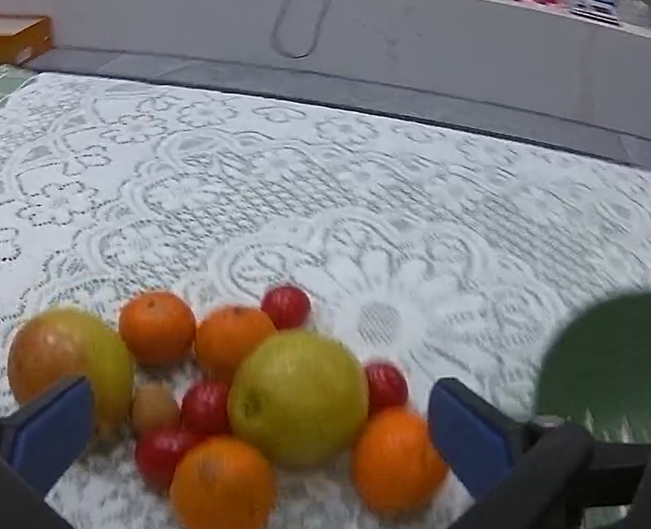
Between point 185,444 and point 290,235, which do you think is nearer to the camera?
point 185,444

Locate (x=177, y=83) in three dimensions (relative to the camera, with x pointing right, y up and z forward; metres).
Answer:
(-0.428, 0.529, 1.731)

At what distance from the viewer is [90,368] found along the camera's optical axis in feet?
0.89

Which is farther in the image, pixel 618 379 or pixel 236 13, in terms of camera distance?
pixel 236 13

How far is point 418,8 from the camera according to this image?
161.4 cm

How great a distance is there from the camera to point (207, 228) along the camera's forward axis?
451 mm

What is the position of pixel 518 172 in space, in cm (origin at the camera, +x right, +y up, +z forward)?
(18.0, 8.3, 55.4)

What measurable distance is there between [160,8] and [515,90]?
3.623ft

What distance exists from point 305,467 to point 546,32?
1595mm

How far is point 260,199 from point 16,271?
7.69 inches

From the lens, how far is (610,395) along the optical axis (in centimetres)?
31.5

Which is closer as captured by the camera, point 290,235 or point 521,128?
point 290,235

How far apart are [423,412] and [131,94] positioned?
484mm

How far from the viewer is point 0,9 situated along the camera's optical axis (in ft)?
6.25

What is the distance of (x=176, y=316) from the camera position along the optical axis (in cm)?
32.8

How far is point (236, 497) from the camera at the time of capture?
240 millimetres

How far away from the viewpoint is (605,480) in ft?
0.27
